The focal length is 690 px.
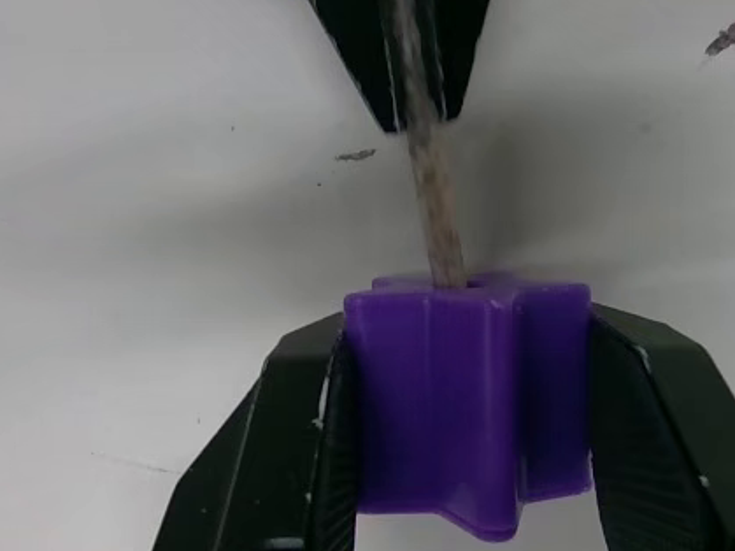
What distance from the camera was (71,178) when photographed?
10.9cm

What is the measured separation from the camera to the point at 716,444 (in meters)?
0.061

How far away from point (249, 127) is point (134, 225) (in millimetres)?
24

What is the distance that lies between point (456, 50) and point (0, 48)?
0.232 ft

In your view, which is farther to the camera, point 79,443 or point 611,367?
point 79,443

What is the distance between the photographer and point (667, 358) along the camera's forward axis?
0.232ft

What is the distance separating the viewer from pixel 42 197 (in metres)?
0.109

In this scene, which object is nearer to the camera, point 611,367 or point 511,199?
point 611,367

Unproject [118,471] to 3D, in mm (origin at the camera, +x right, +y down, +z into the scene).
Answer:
(-39, 31, 109)

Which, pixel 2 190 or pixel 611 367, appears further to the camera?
pixel 2 190

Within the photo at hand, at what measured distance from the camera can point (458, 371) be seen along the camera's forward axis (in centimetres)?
8.0

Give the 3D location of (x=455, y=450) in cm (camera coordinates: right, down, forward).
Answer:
(1.0, 2.1, 8.1)

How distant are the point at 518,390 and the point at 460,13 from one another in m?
0.051

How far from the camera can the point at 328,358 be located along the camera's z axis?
74 millimetres

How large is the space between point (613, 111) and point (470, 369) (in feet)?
0.174

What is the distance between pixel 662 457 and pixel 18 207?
3.86 inches

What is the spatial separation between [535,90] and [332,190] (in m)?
0.035

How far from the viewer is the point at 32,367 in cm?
10.9

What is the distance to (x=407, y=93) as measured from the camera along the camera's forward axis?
9.6cm

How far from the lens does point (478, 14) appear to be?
0.310 feet

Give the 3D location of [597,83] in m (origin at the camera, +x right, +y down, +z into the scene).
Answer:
(0.036, -0.030, 0.107)
